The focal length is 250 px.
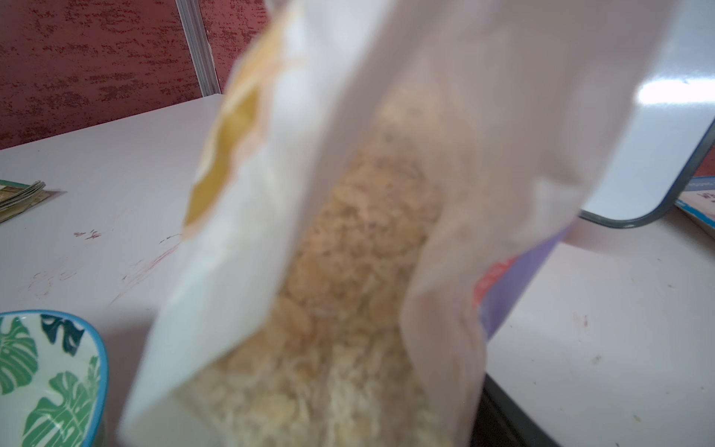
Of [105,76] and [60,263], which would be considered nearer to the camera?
[60,263]

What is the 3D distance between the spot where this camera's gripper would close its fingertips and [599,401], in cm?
15.1

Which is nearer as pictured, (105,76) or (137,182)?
(137,182)

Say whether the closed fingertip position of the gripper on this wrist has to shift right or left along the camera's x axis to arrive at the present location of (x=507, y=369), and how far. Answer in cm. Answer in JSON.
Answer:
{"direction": "right", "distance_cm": 9.2}

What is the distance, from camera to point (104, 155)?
0.353m

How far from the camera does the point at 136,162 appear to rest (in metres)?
0.340

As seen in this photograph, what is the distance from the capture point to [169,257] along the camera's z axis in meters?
0.212

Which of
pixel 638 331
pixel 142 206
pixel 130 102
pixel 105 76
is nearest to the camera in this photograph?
pixel 638 331

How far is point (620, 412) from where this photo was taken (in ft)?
0.446

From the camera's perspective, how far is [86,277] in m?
0.193

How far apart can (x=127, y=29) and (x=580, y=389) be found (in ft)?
2.647

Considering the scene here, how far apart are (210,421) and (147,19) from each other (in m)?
0.741

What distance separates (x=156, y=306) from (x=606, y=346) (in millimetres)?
305

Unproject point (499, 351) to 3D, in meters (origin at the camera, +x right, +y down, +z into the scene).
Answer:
(0.093, 0.079, 0.159)

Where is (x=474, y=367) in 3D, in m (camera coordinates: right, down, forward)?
(0.031, 0.036, 0.065)

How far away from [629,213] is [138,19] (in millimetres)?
801

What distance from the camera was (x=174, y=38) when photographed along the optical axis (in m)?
0.573

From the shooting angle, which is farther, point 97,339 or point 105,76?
point 105,76

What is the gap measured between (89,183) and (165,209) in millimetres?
125

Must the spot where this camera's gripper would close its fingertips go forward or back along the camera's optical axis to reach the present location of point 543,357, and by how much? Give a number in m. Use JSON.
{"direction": "forward", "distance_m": 0.062}

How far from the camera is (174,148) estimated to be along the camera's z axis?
1.240ft

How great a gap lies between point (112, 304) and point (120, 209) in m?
0.129

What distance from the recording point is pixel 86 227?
0.237 m

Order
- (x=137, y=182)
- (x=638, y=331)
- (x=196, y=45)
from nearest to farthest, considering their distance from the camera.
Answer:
1. (x=638, y=331)
2. (x=137, y=182)
3. (x=196, y=45)

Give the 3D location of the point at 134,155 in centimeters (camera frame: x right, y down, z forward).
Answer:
(-30.8, -8.3, 35.3)

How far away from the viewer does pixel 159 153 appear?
0.364 m

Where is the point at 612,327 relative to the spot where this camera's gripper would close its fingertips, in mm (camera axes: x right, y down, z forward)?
(179, 20, 78)
